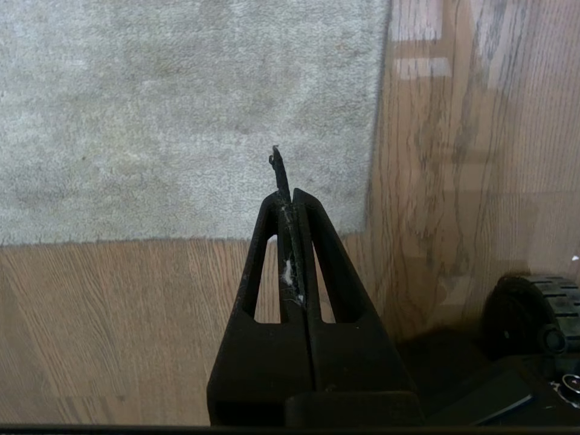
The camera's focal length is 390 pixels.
**Less than 200 mm from the camera: is that where pixel column 57, row 209 is? Answer in JSON.**
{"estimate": false}

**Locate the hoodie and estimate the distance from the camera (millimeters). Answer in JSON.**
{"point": null, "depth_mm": null}

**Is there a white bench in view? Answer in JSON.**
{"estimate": false}

